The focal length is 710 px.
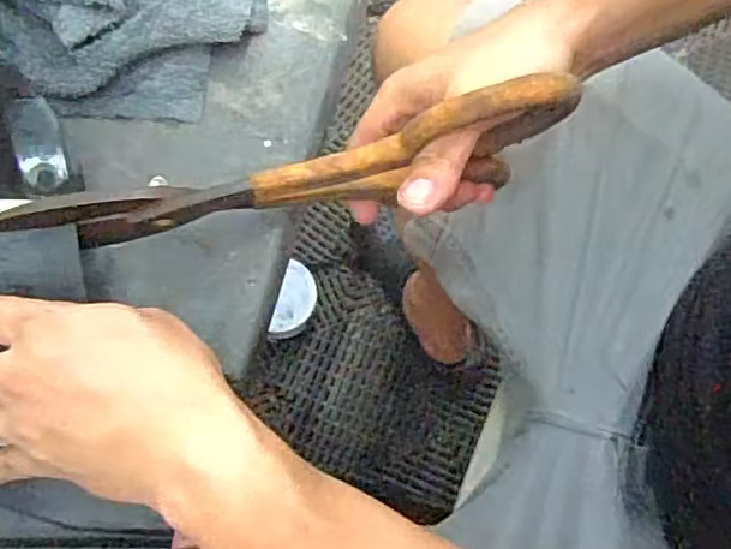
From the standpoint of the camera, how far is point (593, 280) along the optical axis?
47.1cm

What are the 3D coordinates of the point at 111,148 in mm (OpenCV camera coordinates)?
(-160, -79, 426)

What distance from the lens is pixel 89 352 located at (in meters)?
0.296

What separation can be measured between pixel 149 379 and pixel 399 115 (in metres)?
0.192

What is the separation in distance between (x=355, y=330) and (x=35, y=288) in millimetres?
708

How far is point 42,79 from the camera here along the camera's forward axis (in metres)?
0.422

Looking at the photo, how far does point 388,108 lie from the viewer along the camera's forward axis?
1.287 feet

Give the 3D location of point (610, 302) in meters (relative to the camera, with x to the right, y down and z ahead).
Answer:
(0.152, 0.017, 0.466)

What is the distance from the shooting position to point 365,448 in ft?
3.224

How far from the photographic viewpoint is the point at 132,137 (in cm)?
43.0

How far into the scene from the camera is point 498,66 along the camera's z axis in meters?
0.356

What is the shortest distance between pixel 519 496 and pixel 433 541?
0.177 metres

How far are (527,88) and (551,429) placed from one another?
0.231m

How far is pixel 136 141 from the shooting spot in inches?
16.88

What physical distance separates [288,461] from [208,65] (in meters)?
0.268

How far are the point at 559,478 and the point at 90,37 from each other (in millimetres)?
397

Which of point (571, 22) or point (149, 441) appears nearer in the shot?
point (149, 441)

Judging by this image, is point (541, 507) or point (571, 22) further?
point (541, 507)

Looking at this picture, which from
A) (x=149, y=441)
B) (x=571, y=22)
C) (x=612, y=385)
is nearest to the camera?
(x=149, y=441)

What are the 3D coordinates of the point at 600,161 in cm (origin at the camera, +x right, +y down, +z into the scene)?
(15.2, -7.4, 48.1)

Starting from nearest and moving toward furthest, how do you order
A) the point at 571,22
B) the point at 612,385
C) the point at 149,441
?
the point at 149,441, the point at 571,22, the point at 612,385

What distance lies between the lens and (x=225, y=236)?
1.368 feet
